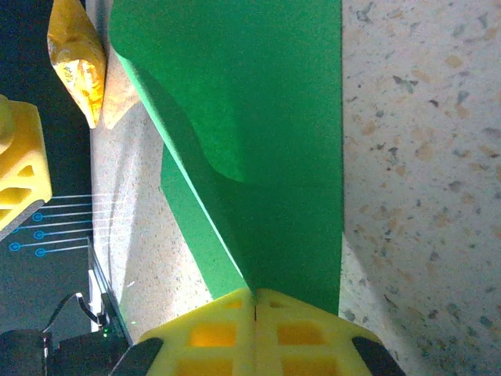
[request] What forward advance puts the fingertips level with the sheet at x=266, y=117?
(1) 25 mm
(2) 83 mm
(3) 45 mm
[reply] 1
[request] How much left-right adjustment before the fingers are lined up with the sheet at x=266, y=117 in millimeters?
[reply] 3 mm right
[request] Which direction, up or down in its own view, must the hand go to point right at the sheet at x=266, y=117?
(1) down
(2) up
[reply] 2
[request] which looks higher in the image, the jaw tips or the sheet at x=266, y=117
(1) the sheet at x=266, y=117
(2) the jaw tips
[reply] 1
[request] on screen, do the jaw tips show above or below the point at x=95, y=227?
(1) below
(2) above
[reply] 1
